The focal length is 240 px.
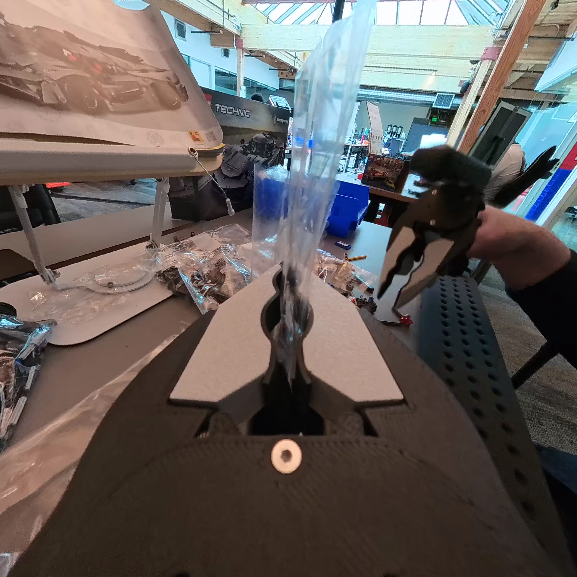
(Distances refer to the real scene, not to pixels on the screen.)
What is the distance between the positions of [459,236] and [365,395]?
29.5 cm

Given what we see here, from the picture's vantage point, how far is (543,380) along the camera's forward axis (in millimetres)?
1295

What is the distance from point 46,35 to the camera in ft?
0.75

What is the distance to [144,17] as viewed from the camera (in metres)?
0.32

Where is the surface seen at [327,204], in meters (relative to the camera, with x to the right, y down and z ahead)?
(0.012, -0.026, 0.075)

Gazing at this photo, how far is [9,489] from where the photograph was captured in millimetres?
155

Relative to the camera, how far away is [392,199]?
66.07 inches

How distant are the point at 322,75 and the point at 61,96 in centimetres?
28.8

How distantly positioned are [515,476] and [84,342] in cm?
41.1

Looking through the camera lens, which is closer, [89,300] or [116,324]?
[116,324]

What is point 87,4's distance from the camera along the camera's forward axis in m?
0.27

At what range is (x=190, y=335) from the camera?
0.08m

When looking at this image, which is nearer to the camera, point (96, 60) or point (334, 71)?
point (334, 71)

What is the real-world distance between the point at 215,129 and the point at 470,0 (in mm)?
7659

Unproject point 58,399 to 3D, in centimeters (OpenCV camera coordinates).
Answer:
(-19.7, 9.5, 20.7)

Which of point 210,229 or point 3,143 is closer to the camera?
point 3,143

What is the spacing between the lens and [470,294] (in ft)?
1.40

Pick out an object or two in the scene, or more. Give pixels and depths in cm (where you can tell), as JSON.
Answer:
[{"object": "empty clear plastic bag", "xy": [321, 125]}, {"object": "blue bin", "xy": [346, 206], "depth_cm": 57.6}, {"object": "instruction booklet", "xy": [78, 78], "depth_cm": 23.8}, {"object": "dark perforated seat", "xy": [462, 343], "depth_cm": 30.7}]
